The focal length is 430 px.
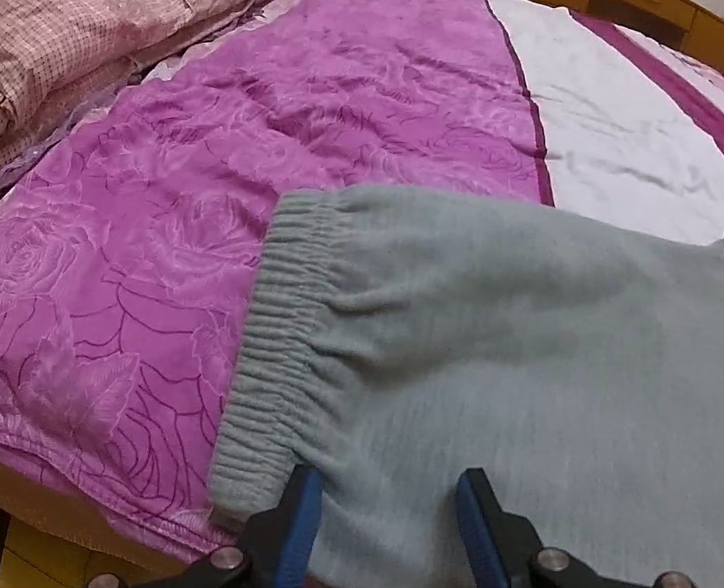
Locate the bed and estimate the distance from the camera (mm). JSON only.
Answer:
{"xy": [631, 126], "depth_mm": 373}

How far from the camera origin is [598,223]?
17.6cm

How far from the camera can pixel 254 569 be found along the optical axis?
69 millimetres

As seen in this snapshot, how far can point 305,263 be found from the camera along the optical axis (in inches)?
5.53

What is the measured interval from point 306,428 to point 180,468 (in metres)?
0.050

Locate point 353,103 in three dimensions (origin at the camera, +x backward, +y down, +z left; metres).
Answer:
(-0.302, -0.148, 0.008)

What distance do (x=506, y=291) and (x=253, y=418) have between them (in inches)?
3.84

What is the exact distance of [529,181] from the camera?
0.853 ft

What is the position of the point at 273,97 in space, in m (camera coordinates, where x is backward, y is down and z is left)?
(-0.330, -0.170, 0.076)

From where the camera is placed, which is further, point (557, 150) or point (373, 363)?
point (557, 150)

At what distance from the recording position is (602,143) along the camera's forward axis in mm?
332

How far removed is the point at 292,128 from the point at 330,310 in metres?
0.207

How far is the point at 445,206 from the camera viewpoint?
154mm

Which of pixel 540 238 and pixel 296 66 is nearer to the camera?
pixel 540 238

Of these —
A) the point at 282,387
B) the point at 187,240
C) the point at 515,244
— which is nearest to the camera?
the point at 282,387

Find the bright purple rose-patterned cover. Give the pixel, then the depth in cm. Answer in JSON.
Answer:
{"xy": [126, 257], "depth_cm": 19.6}

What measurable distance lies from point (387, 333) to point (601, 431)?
0.275 ft

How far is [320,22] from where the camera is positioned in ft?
1.836

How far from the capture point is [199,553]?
11.8 centimetres

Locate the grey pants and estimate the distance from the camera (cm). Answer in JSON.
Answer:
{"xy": [541, 367], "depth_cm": 14.1}
